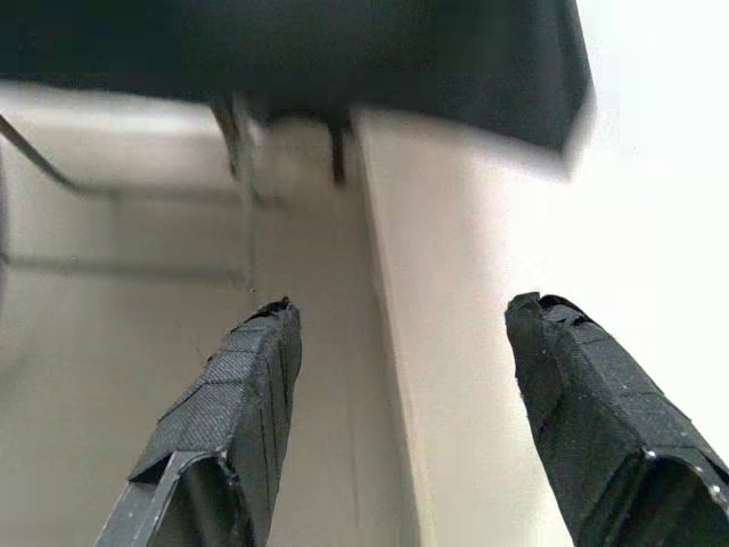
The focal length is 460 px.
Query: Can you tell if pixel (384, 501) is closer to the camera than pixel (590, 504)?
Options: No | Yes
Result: No
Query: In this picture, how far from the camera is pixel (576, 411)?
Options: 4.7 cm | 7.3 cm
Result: 7.3 cm
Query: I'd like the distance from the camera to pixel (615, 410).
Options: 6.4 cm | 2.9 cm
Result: 6.4 cm
